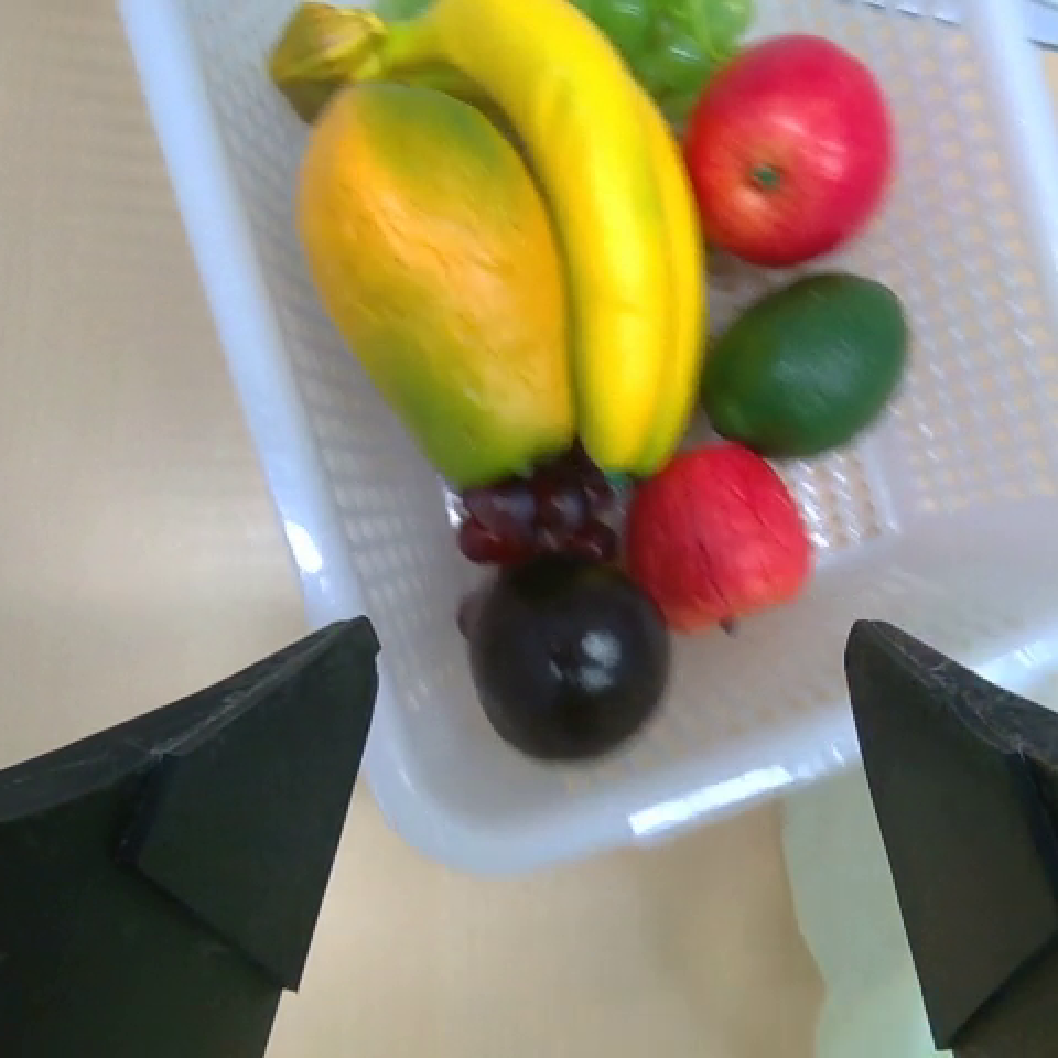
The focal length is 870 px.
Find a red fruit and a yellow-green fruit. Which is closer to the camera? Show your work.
Red fruit: pixel (787, 144), depth ≈ 28.9 cm
Yellow-green fruit: pixel (422, 210), depth ≈ 21.8 cm
Compare the depths: 21.8 < 28.9
Answer: yellow-green fruit
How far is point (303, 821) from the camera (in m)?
0.118
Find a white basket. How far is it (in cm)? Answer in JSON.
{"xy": [988, 523], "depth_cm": 33.5}
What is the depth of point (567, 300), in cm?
25.5
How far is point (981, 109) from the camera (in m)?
0.291
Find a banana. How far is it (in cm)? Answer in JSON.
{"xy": [602, 148], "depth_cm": 24.8}
